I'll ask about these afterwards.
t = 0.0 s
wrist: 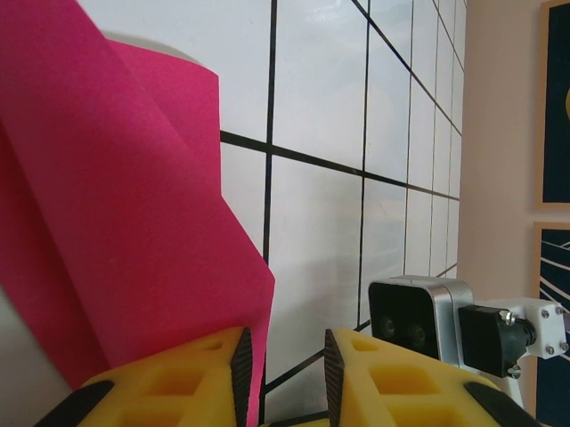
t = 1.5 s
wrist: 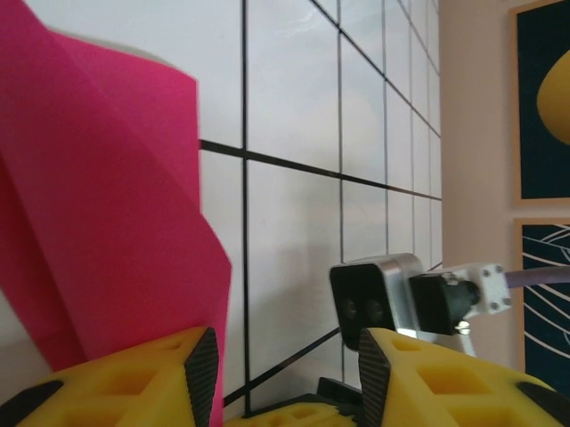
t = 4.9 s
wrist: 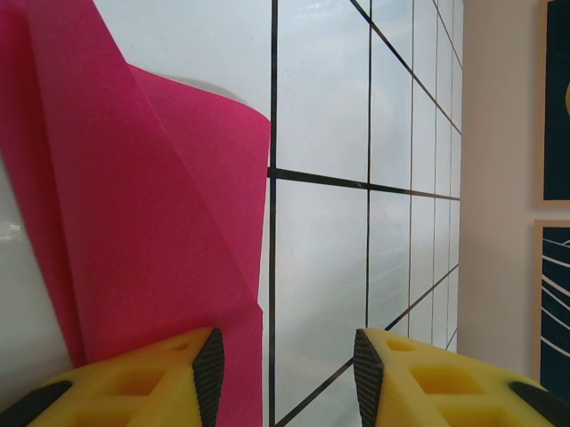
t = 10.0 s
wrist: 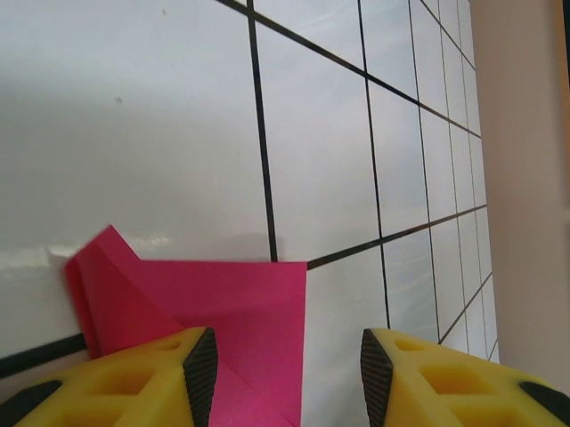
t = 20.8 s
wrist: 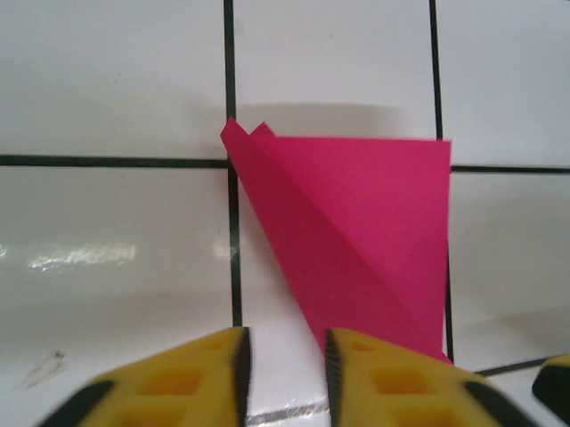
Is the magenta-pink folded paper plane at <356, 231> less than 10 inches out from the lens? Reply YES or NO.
YES
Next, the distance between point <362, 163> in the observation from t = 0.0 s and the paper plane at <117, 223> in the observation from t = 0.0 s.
Approximately 6.8 inches.
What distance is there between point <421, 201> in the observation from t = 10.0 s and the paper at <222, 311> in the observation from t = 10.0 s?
Straight line: 8.6 inches.
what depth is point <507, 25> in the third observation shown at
About 22.2 inches.
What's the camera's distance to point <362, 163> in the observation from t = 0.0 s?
8.9 inches.
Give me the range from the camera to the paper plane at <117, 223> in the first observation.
Approximately 3.3 inches.
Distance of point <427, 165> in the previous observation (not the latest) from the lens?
11.7 inches.
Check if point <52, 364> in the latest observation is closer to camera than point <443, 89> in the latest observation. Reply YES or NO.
YES
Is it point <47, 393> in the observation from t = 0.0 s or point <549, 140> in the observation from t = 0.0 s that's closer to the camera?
Point <47, 393> in the observation from t = 0.0 s sits closer.
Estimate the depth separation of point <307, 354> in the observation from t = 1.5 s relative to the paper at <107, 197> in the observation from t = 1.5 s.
4.0 inches farther.
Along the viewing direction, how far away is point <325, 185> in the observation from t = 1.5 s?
About 8.5 inches from the camera.
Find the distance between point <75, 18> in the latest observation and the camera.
It's roughly 4.9 inches from the lens.
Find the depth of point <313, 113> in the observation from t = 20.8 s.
Depth: 5.9 inches.
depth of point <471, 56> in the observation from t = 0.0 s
Estimated at 23.5 inches.
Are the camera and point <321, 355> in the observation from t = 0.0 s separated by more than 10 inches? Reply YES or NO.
NO
